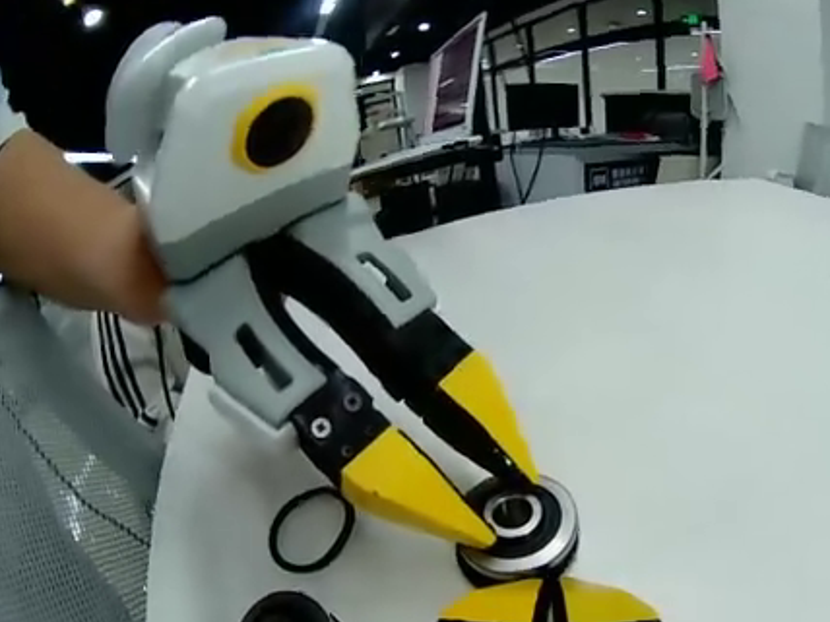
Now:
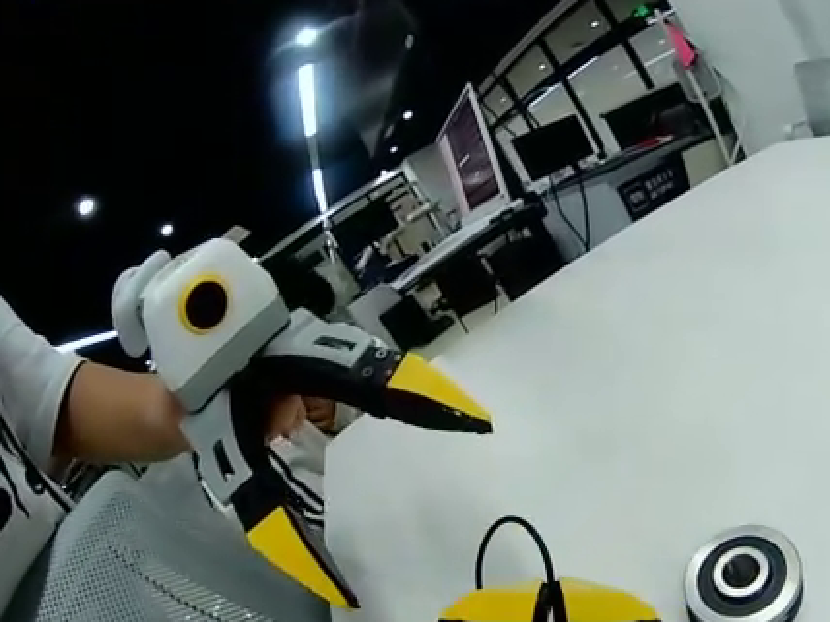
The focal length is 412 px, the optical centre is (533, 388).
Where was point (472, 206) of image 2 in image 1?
[435, 128]
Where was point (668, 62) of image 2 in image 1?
[689, 74]
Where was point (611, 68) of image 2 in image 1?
[634, 58]
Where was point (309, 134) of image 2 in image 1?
[324, 11]
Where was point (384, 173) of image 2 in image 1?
[376, 74]
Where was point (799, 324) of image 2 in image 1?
[685, 326]
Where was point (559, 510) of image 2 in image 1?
hidden
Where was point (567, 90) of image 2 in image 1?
[583, 60]
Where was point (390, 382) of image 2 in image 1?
moved
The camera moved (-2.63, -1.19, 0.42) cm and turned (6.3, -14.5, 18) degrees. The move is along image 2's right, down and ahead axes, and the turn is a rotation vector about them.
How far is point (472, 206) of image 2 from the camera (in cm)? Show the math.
Match in image 1: (435, 128)
Lens distortion: too large to triangulate
Depth ≈ 80.6 cm
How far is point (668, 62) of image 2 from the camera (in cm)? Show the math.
Match in image 1: (689, 74)
Lens distortion: too large to triangulate
Depth ≈ 238.1 cm
